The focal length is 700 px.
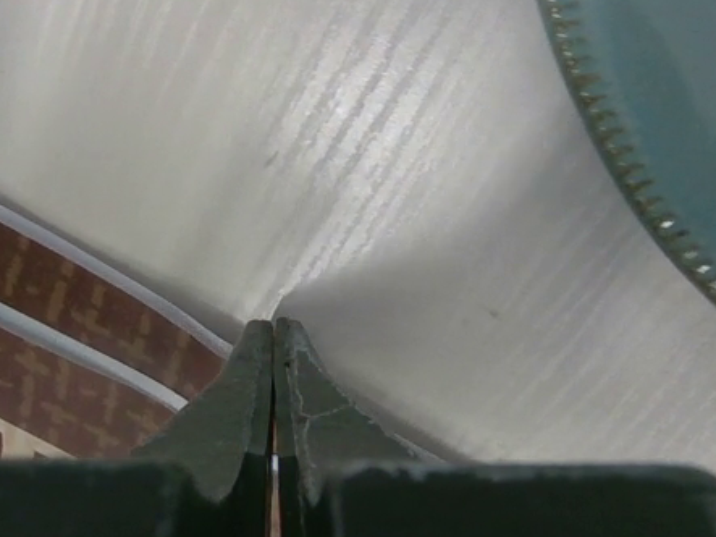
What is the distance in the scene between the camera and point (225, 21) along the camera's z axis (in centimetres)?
13.7

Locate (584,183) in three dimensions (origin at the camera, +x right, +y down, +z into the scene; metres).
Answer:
(0.039, -0.015, 0.127)

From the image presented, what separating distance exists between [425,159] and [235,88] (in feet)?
0.14

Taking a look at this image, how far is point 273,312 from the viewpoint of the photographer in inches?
5.96

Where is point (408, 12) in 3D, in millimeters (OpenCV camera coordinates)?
(9, -47, 127)

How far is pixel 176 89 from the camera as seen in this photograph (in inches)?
5.66

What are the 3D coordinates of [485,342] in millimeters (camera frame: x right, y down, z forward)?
(24, 14, 140)

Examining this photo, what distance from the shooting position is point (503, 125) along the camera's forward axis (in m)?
0.13

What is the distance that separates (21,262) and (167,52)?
64mm

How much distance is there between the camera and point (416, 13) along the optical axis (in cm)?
12.7

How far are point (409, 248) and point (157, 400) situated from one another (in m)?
0.07

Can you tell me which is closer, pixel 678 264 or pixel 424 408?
pixel 678 264

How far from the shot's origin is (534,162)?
5.07 inches

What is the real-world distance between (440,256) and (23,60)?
0.10 metres

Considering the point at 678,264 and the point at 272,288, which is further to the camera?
the point at 272,288

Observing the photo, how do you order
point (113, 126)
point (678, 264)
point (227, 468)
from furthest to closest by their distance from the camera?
point (113, 126) > point (678, 264) > point (227, 468)

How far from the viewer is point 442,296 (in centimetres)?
14.0

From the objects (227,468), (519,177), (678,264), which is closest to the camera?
(227,468)

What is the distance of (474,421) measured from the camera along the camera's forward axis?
0.476 ft

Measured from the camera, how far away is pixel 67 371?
16.5cm

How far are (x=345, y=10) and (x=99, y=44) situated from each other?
56mm

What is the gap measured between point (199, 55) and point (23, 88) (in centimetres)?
4.7
